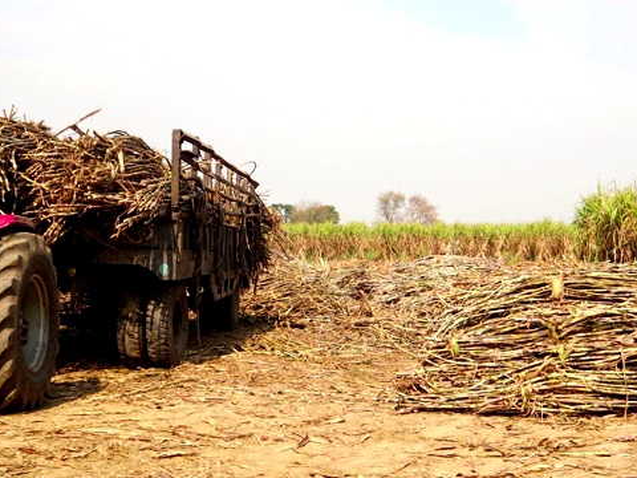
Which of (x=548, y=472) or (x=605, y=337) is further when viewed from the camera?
(x=605, y=337)

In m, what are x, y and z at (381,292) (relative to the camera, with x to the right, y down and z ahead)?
(1.10, 0.94, 14.13)

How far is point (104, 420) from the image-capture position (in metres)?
5.50

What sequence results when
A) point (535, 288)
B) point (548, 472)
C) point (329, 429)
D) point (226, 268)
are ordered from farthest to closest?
point (226, 268) > point (535, 288) > point (329, 429) > point (548, 472)

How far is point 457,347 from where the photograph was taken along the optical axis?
606 cm

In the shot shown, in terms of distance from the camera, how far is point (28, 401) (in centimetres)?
560

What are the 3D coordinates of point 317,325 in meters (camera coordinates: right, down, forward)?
(-0.01, 1.19, 11.09)

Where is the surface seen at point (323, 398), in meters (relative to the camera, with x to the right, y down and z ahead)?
(0.04, 1.28, 6.51)

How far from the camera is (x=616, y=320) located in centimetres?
593

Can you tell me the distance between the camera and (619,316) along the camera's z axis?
5.98m

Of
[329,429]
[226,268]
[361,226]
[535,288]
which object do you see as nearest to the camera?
[329,429]

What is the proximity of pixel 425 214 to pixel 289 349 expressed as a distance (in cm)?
6914

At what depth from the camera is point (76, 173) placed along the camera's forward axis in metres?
6.92

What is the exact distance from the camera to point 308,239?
28.9 metres

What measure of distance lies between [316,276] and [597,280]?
7675 millimetres

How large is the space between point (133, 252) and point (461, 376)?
10.3 ft

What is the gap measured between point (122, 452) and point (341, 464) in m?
1.27

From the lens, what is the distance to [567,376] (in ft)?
18.1

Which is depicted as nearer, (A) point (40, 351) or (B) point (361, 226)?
(A) point (40, 351)

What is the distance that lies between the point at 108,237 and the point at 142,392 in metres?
1.51

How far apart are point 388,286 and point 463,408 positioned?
856 centimetres

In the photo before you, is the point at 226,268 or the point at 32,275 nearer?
the point at 32,275

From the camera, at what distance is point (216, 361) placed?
8.20m
